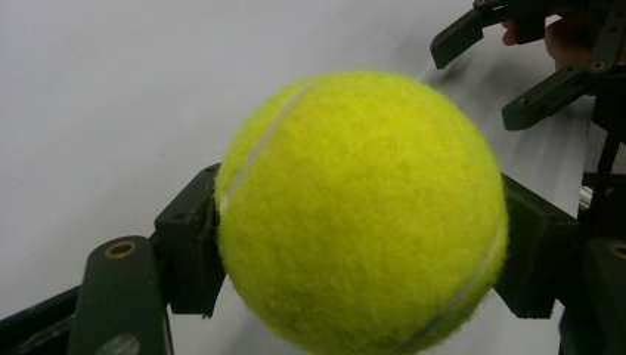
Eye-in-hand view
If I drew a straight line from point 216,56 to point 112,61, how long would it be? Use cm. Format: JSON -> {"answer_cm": 6.4}
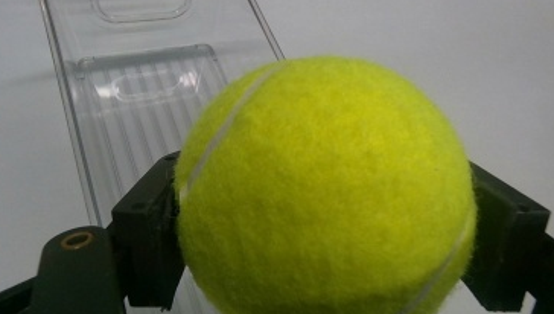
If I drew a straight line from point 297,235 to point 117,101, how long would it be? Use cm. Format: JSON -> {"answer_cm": 19.8}
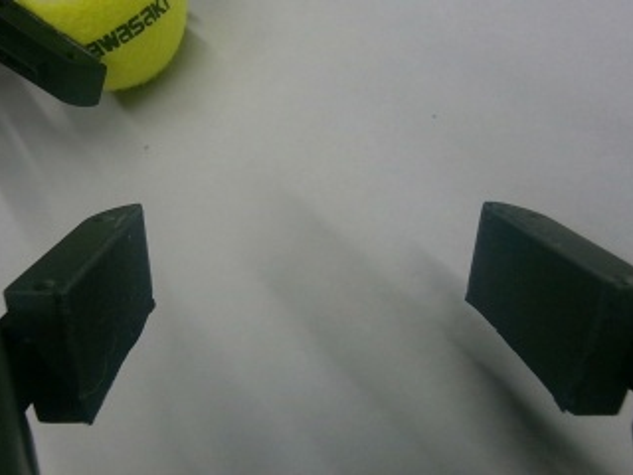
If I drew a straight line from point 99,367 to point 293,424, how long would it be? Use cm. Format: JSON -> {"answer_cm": 5.9}
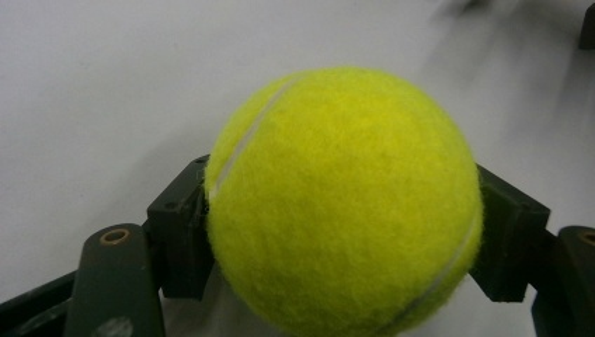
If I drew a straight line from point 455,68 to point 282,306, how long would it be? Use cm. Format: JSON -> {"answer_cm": 16.4}
